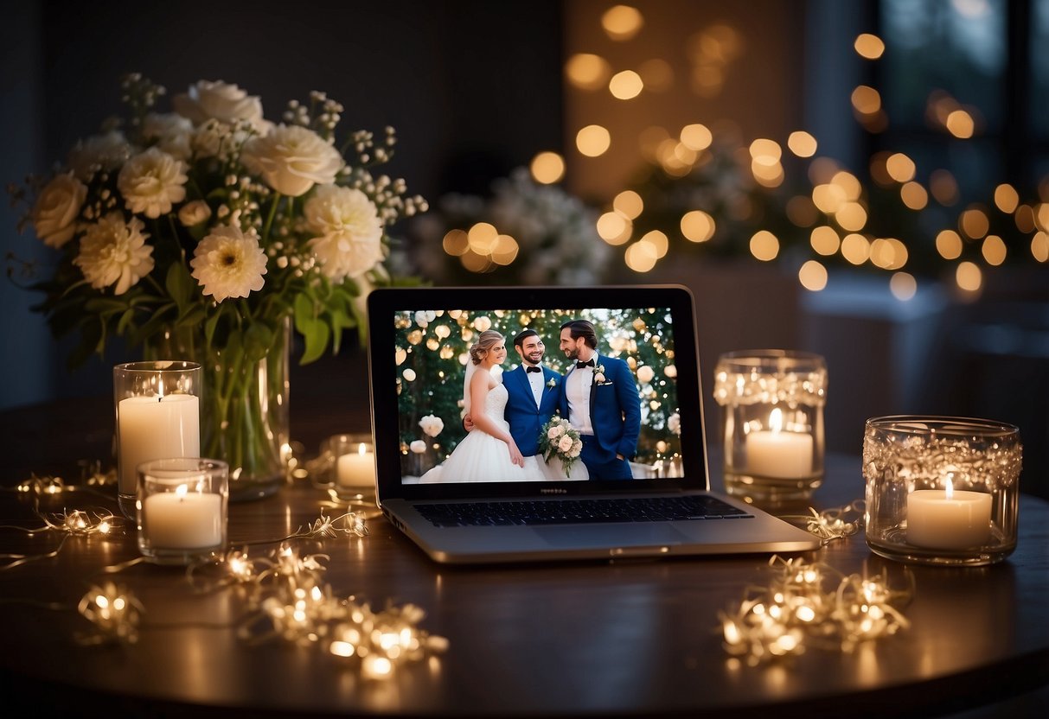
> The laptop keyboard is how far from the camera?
1.53 meters
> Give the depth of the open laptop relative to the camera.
1.57 meters
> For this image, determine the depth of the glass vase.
1.65 meters
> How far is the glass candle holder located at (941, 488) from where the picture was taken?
1.45 meters
